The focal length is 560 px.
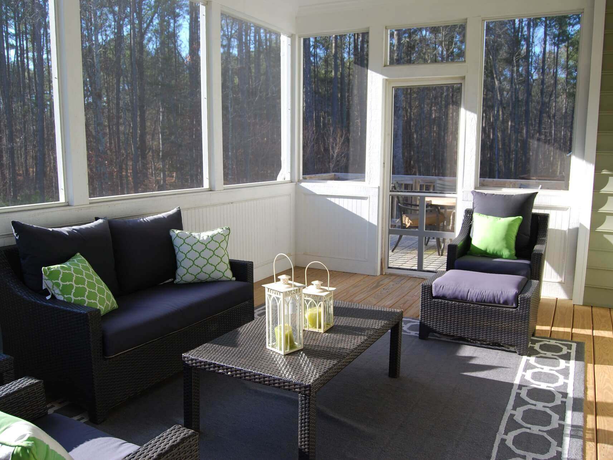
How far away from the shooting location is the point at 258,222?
5.63m

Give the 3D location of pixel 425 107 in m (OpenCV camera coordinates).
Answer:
(1.20, -1.24, 5.61)

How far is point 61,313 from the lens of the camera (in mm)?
2762

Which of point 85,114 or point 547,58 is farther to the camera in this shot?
point 547,58

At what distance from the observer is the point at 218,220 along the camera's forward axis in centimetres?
500

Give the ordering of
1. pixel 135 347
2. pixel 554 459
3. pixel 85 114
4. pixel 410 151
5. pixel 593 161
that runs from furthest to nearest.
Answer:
pixel 410 151
pixel 593 161
pixel 85 114
pixel 135 347
pixel 554 459

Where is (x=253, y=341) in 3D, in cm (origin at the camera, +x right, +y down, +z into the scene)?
(-26, 54, 270)

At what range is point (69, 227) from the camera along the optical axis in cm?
326

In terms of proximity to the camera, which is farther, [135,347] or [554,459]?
[135,347]

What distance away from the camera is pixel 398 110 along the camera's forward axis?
5.75 meters

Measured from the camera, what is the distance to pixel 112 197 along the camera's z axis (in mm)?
3945

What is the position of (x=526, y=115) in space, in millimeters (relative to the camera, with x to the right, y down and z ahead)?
(2037, -1057, 5174)

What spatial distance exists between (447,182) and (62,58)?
3710 mm

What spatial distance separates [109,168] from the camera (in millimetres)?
3924

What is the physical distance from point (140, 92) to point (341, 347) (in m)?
2.62

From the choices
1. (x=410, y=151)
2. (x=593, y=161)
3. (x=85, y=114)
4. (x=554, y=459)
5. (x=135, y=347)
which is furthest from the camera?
(x=410, y=151)

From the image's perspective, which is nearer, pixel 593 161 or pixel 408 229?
pixel 593 161

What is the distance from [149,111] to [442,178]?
9.70 feet

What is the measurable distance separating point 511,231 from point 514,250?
165mm

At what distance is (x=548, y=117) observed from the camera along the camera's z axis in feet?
16.7

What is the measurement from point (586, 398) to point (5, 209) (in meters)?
3.47

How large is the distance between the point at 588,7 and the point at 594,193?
5.27 feet

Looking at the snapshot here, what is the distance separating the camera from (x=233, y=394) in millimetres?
3070
